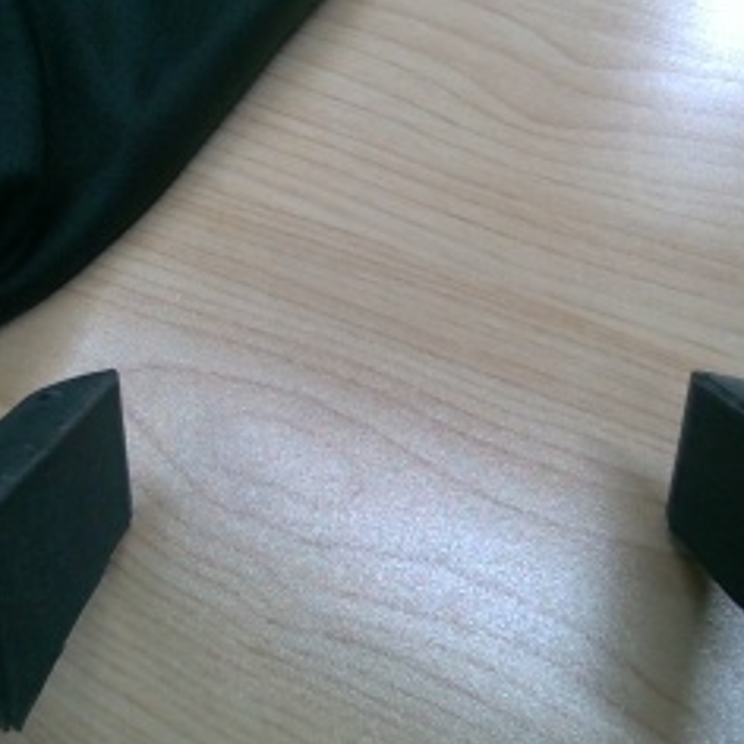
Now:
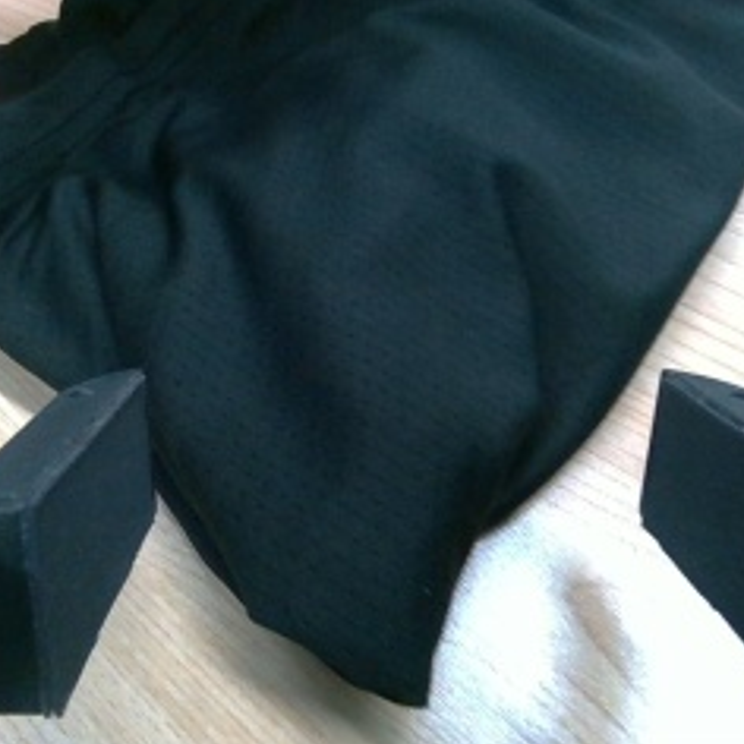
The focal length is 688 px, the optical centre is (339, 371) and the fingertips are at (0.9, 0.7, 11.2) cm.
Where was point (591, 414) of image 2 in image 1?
[122, 200]
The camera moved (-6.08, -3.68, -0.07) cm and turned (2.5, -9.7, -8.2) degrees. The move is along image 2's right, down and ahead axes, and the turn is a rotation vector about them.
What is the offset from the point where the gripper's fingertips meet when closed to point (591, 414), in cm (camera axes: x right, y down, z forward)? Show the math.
Match in image 1: (122, 200)
Lens distortion: small
Corrected for the turn = (122, 200) rotated by (-2.5, 9.7, 8.2) degrees = (269, 217)
Shift in x = 269 - 591 = -322 px
Pixels from centre = 269 - 339 = -70 px
Depth = (focal length * move right - pixels from centre * move ahead) / shift = (688 * (-6.08) - (-70) * (-0.07)) / (-322) = (-4183.04 - 4.9) / (-322) = -4187.94 / (-322) = 13.0 cm
Right of the camera = (x - centre x) * depth / focal length = (591 - 339) * 13.0 / 688 = 4.8 cm
Down from the camera = (y - centre y) * depth / focal length = (414 - 371) * 13.0 / 688 = 0.8 cm
From the fingertips = (right, down, depth) - fingertips = (4.8, 0.8, 13.0) - (0.9, 0.7, 11.2) = (3.9, 0.1, 1.8) cm
Between the fingers? no
